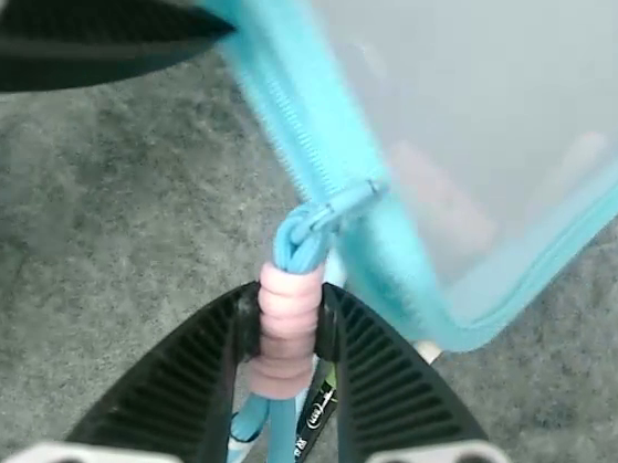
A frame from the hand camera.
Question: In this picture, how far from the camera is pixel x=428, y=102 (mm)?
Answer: Roughly 227 millimeters.

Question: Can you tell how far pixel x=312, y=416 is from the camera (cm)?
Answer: Roughly 23.1 centimeters.

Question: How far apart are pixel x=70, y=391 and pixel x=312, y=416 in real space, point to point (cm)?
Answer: Roughly 10.8 centimeters.

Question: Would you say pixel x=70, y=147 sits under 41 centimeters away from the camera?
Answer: Yep.

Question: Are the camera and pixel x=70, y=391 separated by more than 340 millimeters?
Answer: Nope.

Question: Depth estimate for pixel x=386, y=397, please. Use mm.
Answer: Roughly 93 millimeters.

